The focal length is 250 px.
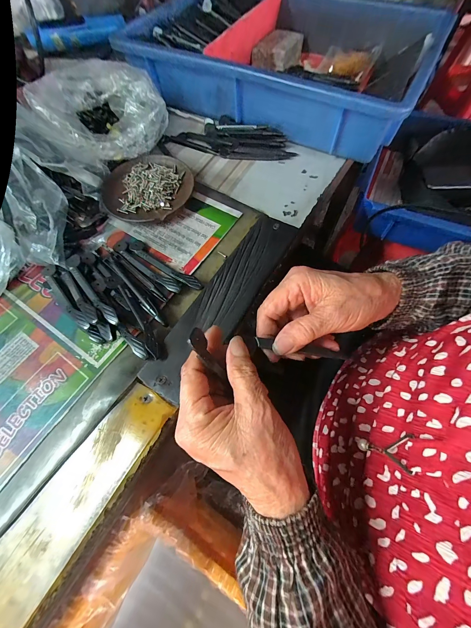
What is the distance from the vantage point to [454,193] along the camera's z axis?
1.487 feet

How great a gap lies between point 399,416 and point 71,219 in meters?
0.416

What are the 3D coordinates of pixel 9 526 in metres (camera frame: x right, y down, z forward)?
(-0.167, 0.157, 0.186)

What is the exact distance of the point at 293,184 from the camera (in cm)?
34.1

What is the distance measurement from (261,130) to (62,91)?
10.45 inches

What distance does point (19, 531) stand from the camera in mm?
185

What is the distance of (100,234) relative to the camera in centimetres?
30.7

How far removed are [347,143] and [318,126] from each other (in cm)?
4.4

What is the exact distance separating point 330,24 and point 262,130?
0.322 metres

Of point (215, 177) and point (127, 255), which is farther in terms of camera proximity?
point (215, 177)

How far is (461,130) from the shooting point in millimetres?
487

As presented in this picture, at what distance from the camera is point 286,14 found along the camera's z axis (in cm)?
49.5

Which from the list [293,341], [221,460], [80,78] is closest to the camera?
[221,460]

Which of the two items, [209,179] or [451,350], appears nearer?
[451,350]

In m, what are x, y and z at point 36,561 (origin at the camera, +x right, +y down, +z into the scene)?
(-0.141, 0.175, 0.179)

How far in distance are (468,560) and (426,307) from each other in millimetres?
176

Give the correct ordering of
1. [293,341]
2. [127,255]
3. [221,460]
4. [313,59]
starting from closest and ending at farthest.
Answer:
[221,460]
[293,341]
[127,255]
[313,59]

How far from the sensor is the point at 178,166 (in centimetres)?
34.4

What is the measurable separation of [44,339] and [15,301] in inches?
2.61

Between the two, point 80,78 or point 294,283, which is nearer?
point 294,283

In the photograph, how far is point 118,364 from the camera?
235 millimetres

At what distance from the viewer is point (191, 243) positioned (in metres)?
0.300

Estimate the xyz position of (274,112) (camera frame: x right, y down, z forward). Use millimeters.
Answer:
(54, -284, 356)
